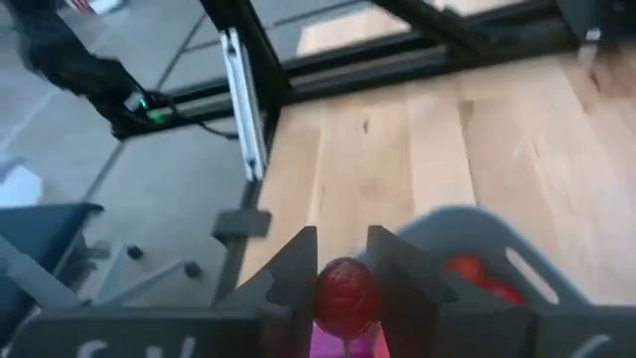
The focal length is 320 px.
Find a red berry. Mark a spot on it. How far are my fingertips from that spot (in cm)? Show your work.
Where the fingertips would meet: pixel (347, 236), depth: about 10.9 cm
Red berry: pixel (348, 296), depth: about 8.6 cm
Ahead = object depth - fingertip depth = 8.6 - 10.9 = -2.3 cm
Right of the fingertips: about -0.2 cm
Down from the fingertips: about 1.2 cm
Straight-line distance = sqrt(ahead^2 + right^2 + down^2) = sqrt((-2.3)^2 + (-0.2)^2 + 1.2^2) = 2.6 cm
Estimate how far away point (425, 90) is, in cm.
33.7
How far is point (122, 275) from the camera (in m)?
1.36
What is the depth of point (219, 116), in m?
0.43
